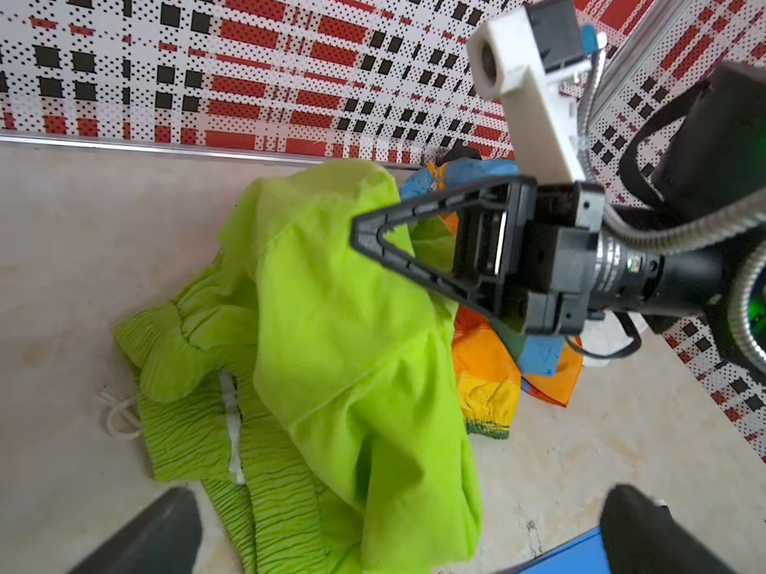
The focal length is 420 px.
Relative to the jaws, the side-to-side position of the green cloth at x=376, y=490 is one centimetre to the left.
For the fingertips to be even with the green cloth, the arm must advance ten centimetres.
